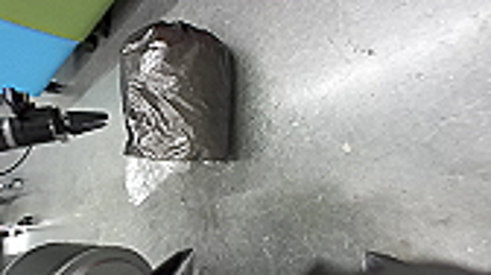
The span of the dark trash bag from edge to edge is 23 centimetres.
The camera sees the dark trash bag at a depth of 52 centimetres.
